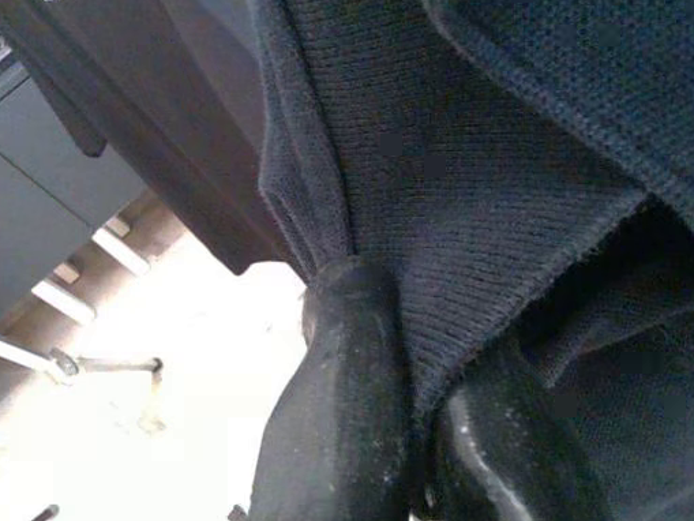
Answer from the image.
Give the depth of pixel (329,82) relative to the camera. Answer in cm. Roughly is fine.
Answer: 9
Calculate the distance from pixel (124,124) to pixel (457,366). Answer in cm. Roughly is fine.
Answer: 75
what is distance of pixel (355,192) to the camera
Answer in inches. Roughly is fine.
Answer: 4
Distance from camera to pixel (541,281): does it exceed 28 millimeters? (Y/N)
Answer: Y.
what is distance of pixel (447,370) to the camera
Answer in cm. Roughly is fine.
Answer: 6
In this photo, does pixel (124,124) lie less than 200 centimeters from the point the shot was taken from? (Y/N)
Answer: Y.
